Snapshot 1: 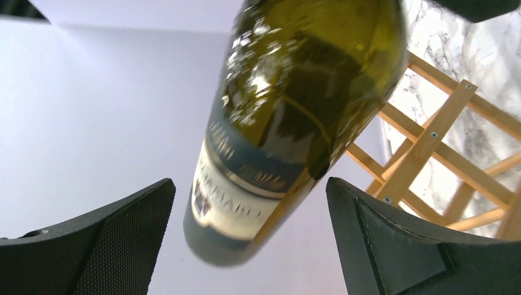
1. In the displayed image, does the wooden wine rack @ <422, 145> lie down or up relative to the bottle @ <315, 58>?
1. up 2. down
2
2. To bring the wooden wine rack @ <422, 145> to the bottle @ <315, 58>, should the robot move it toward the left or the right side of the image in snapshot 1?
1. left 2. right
1
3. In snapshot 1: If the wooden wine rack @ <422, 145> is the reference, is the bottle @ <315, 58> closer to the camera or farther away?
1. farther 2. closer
2
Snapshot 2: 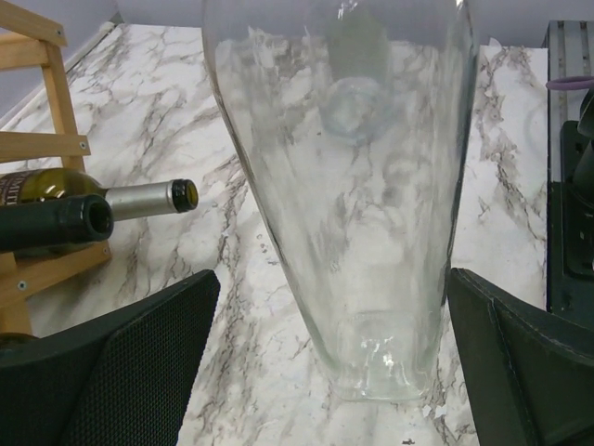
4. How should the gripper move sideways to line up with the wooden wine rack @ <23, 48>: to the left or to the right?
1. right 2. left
2
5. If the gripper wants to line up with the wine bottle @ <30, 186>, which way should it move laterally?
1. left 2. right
1
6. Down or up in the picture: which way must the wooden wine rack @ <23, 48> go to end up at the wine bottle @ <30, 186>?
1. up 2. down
2
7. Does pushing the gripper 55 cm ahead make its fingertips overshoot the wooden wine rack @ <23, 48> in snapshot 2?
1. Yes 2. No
1
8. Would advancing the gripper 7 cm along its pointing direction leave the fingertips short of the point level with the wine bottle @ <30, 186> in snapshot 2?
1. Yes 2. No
1
